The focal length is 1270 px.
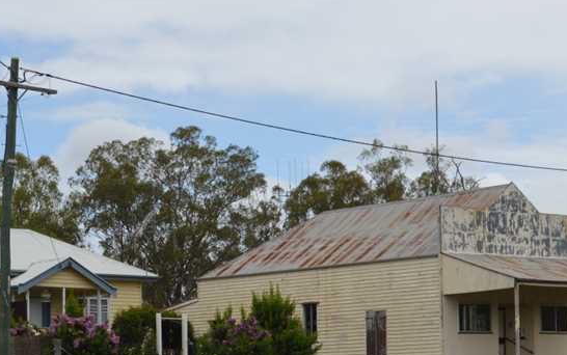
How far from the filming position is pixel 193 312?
45.8 metres

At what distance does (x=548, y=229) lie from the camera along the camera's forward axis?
41091mm

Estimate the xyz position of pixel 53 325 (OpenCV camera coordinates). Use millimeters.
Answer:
(-6167, 3968, 34025)

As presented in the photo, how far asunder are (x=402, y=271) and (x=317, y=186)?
33442 millimetres

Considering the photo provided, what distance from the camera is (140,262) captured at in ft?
237

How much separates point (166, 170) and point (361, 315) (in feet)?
113

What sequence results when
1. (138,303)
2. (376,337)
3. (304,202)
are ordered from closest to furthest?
(376,337), (138,303), (304,202)

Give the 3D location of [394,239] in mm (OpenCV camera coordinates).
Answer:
(3455, 1931, 39861)

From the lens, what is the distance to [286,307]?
118 ft

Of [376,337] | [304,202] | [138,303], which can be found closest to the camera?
[376,337]

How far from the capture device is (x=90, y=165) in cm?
7290

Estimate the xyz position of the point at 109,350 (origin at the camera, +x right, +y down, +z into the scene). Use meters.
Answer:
(-4.60, 4.58, 33.63)

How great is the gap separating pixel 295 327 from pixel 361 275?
4.50 meters

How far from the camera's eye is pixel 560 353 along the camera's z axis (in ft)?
134

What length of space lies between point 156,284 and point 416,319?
36.6 m

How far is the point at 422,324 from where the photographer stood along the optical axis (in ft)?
123

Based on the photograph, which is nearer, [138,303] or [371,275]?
[371,275]

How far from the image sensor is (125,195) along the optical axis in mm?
71346

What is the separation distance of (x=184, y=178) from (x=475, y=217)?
116 feet

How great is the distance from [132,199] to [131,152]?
2.76m

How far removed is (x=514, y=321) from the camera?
3853cm

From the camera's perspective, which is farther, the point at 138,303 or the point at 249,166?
the point at 249,166

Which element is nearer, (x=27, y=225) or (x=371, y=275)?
(x=371, y=275)
